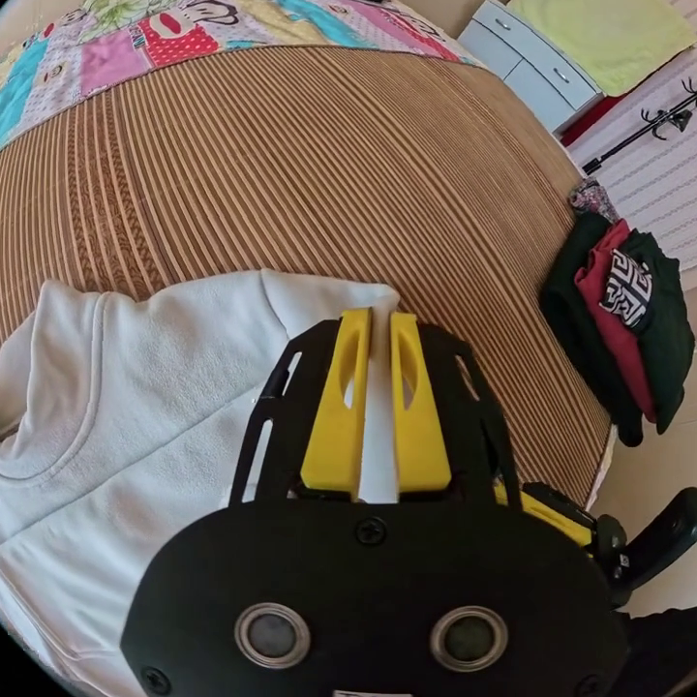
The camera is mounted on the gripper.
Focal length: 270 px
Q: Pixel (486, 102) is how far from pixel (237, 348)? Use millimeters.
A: Somewhere around 665mm.
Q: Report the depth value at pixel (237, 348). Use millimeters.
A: Close to 162mm.
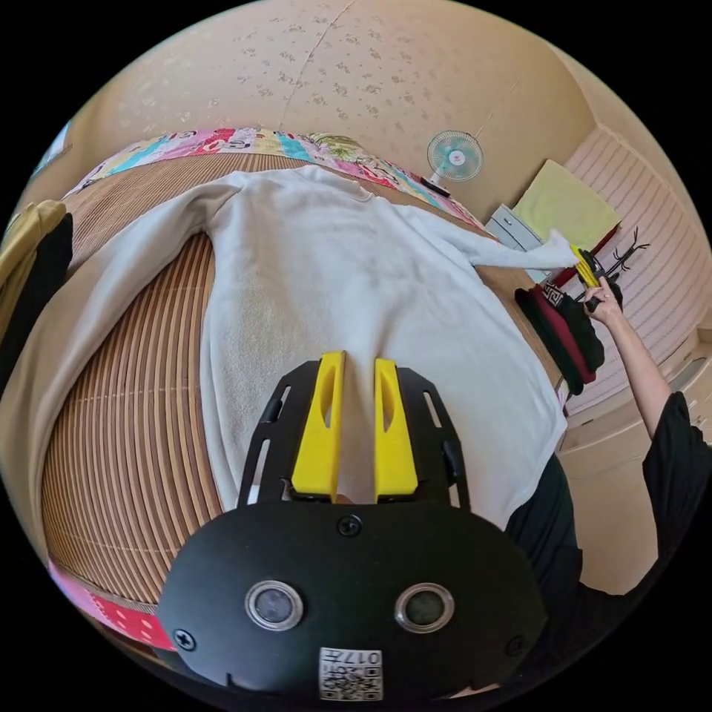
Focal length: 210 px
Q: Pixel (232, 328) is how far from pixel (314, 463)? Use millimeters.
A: Somewhere around 107mm.
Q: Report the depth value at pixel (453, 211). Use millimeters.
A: Close to 850mm.
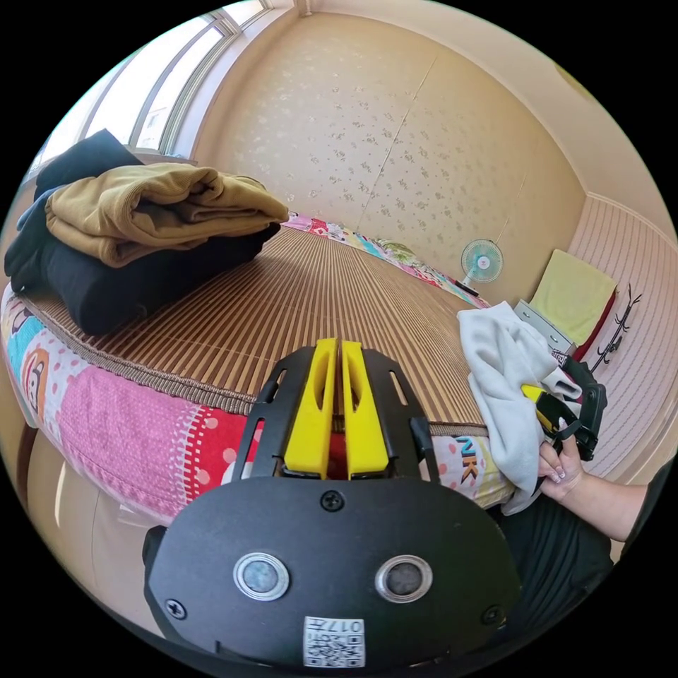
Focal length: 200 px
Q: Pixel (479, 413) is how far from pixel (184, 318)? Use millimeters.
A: Somewhere around 369mm.
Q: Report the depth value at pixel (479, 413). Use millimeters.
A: Close to 219mm.
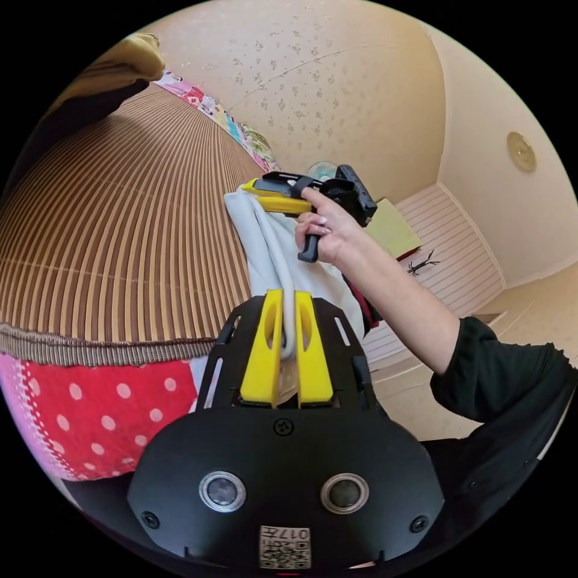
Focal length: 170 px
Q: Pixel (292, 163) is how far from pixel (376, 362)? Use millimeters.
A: Somewhere around 2917mm.
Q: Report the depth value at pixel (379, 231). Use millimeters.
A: Close to 2262mm.
